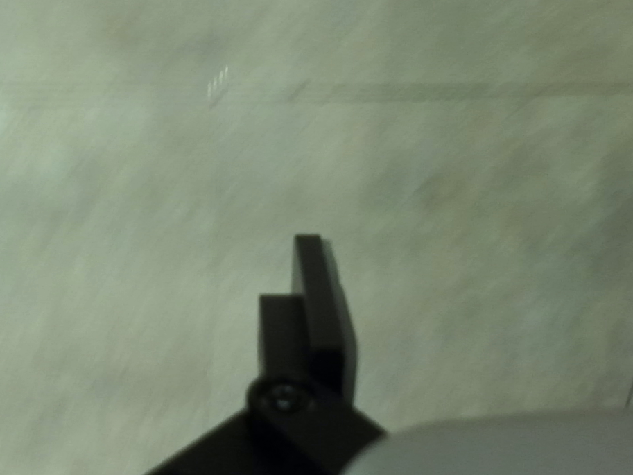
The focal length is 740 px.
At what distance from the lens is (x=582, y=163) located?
1.434ft

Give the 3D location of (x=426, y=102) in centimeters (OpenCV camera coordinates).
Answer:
(5.4, -6.8, 38.3)

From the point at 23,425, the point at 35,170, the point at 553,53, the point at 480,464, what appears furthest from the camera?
the point at 553,53

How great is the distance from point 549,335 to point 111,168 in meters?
0.302

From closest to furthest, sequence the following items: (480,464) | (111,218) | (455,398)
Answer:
(480,464) < (111,218) < (455,398)

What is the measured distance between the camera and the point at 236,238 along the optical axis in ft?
1.227

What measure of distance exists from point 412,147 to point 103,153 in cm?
15.9

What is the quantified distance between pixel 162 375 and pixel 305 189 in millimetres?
126

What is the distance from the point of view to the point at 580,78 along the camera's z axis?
1.351 ft

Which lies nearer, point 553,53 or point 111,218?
point 111,218

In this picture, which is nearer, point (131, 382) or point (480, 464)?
point (480, 464)

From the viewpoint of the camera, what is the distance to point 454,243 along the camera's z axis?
1.405ft

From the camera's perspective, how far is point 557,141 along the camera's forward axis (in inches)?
16.70

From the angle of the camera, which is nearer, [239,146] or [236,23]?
[236,23]

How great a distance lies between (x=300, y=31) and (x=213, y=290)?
137 mm

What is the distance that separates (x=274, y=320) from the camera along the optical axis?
13.2cm

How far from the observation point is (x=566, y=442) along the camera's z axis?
0.081 m

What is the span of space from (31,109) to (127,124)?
0.139 feet

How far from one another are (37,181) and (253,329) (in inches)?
5.62

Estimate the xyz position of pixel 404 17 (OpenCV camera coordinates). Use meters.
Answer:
(0.041, -0.105, 0.359)

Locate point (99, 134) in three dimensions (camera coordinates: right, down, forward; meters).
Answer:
(-0.098, -0.047, 0.325)

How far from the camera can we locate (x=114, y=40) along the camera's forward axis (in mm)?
311

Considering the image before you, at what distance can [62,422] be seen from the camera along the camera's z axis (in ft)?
1.246
